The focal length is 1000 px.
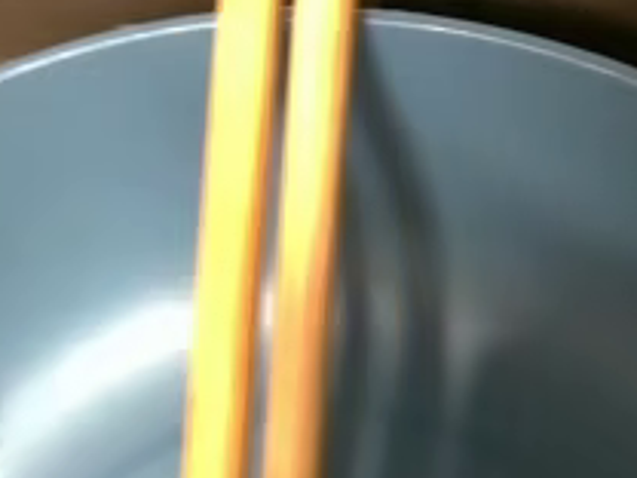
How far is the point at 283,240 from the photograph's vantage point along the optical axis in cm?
11.8

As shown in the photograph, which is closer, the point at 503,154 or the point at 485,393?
the point at 503,154

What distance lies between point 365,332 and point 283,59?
46 millimetres

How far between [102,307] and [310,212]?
5.0cm

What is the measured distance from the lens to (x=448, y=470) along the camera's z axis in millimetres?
149

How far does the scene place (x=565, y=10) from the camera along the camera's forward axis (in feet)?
0.558

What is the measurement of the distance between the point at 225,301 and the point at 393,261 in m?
0.038

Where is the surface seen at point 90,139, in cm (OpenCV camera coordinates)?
(-3.0, -1.3, 13.7)

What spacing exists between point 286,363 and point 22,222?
4.8 centimetres

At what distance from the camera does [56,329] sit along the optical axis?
0.504 ft

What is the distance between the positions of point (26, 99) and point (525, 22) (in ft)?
0.284

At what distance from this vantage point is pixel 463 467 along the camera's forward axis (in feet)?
0.488

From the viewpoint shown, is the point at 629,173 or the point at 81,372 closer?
the point at 629,173

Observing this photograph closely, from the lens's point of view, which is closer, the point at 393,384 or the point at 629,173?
the point at 629,173

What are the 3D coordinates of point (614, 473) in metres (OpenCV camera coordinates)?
(0.043, 0.034, 0.141)

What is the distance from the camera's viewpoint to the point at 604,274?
0.131 meters

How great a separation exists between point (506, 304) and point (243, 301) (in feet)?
0.148

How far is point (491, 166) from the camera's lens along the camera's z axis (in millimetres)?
130

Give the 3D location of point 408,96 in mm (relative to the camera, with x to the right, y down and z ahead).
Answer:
(12, -18, 128)

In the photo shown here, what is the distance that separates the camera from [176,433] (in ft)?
0.517

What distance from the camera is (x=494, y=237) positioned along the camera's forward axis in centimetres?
13.7
